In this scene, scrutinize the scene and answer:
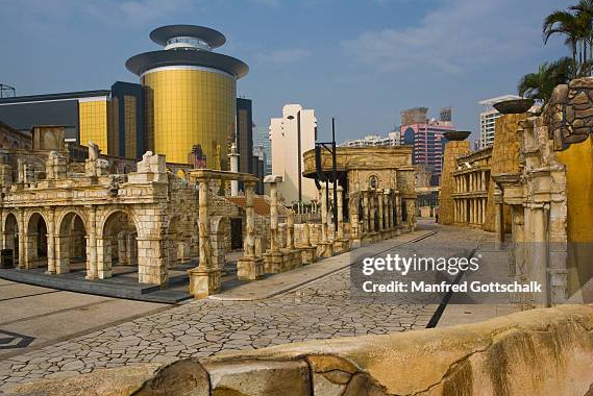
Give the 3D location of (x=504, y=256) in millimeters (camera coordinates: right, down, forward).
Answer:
(10481, 2964, 21251)

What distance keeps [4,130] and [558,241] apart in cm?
4768

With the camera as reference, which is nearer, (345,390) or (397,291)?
(345,390)

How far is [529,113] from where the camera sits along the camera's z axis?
28.7 m

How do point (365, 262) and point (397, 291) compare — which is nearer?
point (397, 291)

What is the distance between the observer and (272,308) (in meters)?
12.9

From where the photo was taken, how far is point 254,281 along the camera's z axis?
1726cm

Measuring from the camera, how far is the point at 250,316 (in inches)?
476

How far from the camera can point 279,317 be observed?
11.9m

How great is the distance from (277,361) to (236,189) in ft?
183

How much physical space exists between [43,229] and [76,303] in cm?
1587

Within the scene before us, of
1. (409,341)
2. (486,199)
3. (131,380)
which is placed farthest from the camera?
(486,199)

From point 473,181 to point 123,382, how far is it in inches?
1708

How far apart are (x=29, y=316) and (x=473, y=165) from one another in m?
38.7

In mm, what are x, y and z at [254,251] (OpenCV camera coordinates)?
(-1808, 2329, 18228)

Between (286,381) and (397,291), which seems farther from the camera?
(397,291)

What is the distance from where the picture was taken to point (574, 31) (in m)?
20.5

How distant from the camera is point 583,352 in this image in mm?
3267

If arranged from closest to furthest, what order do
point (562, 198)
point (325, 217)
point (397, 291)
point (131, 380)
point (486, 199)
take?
point (131, 380)
point (562, 198)
point (397, 291)
point (325, 217)
point (486, 199)

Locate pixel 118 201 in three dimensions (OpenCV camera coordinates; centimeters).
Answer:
(-729, 15, 1717)

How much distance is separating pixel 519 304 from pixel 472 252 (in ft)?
41.5

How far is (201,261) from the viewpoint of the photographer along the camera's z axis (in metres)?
15.1

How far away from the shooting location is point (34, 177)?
2357 cm
